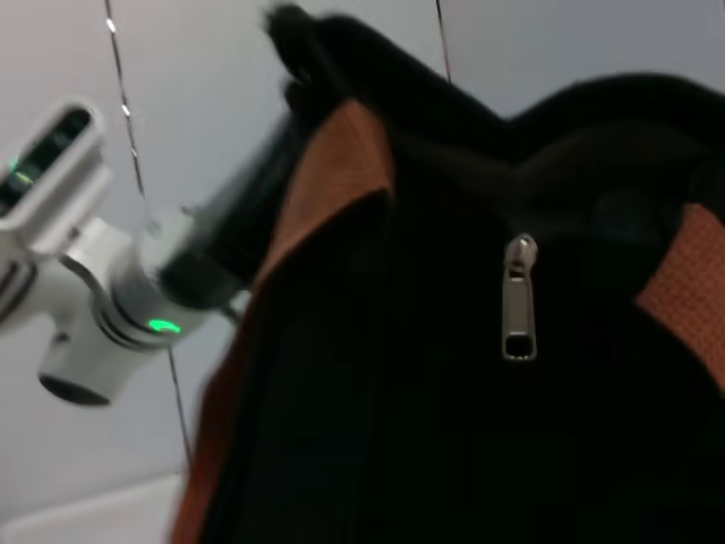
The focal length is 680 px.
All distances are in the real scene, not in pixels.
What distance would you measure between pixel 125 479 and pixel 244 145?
1.301ft

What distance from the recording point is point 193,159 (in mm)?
780

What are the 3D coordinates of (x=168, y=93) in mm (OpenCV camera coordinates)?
(-225, -201, 770)

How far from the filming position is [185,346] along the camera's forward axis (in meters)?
0.78

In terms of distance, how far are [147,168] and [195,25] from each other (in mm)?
172

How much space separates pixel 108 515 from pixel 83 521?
2.4 centimetres

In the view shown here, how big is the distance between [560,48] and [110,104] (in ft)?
1.63

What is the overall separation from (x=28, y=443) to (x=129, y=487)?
0.11 meters

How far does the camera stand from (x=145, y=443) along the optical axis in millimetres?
764

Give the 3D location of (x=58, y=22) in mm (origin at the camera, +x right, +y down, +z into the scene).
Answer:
(-328, -265, 728)

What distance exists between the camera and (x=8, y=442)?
2.344ft

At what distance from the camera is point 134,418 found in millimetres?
760

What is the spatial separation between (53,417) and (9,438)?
0.149 ft

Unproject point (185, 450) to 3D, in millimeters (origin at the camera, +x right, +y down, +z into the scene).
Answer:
(-209, 200, 780)

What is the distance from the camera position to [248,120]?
80.4cm

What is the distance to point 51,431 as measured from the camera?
2.393 feet

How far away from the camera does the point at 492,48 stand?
818 millimetres

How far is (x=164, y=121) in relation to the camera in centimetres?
76.8
